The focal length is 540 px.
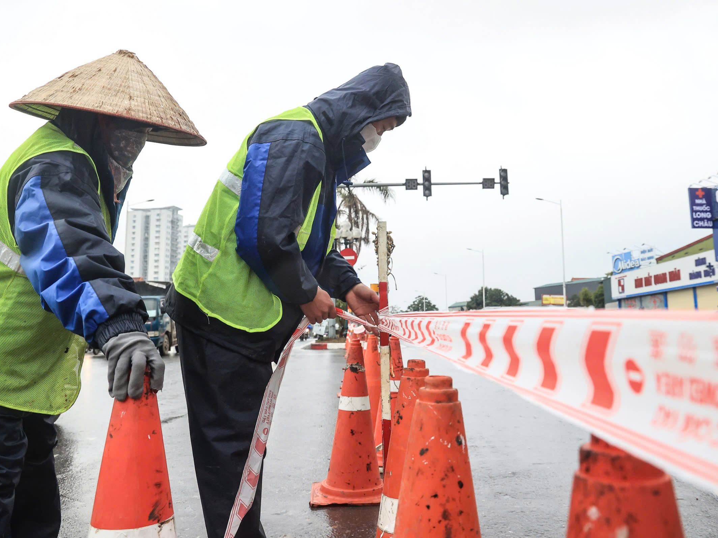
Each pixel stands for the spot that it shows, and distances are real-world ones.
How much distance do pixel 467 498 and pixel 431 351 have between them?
0.74m

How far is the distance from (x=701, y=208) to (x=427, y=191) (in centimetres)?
1847

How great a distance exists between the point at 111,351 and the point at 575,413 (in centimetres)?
134

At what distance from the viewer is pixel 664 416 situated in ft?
2.51

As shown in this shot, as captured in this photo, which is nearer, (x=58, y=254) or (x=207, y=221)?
(x=58, y=254)

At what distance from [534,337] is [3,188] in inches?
75.9

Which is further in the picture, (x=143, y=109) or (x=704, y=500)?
(x=704, y=500)

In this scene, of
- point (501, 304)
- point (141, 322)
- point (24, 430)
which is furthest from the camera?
point (501, 304)

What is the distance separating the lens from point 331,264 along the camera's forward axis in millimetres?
3257

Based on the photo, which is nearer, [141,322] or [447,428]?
[447,428]

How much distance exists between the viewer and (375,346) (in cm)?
663

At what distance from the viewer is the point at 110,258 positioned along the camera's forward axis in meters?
1.85

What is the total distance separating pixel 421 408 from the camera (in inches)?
60.7

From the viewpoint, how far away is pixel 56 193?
191 centimetres

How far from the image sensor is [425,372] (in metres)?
2.22

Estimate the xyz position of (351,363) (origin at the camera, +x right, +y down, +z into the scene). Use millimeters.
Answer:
(-54, 700, 4018)

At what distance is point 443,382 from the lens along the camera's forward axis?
1.60m

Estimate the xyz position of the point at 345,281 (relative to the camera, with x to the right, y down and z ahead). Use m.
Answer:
(-0.08, 0.07, 3.22)

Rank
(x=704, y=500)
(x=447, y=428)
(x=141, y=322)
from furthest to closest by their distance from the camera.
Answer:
(x=704, y=500)
(x=141, y=322)
(x=447, y=428)

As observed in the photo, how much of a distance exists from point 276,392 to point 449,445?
118 cm

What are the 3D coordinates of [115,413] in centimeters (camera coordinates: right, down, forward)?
(-78, 47, 177)

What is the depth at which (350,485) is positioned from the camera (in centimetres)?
373

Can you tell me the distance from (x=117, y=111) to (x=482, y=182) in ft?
69.5
